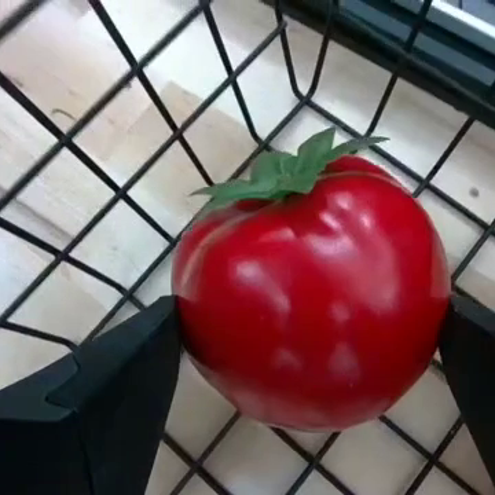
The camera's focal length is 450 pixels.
For the red tomato at [312, 283], the width is 6.0 centimetres.
Measured from the camera, the red tomato at [312, 283] is 8.7 centimetres away.
